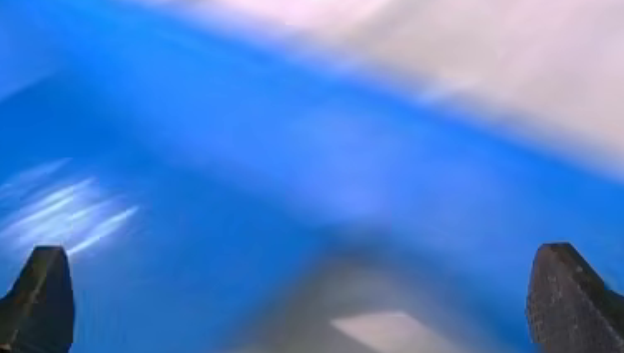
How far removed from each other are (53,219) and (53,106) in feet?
0.355

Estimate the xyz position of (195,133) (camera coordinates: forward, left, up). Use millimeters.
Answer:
(410, 68, 24)

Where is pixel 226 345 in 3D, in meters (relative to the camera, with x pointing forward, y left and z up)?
(0.308, 0.038, -0.074)

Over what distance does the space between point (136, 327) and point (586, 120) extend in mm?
318

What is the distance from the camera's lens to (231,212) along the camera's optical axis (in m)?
0.375

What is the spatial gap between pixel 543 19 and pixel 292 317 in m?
0.372

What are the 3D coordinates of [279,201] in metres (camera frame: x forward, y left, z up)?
(0.383, 0.018, -0.014)

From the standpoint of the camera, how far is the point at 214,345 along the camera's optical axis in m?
0.308

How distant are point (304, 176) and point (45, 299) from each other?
0.246 meters

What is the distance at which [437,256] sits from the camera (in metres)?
0.343

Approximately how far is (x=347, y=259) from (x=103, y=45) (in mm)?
197

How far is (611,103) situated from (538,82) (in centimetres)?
5.0

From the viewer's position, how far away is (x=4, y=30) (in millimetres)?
450

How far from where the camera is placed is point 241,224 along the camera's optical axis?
0.368m

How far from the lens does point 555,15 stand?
1.923 ft

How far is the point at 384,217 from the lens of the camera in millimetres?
355

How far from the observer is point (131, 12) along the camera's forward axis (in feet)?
1.286

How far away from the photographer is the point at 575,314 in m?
0.138
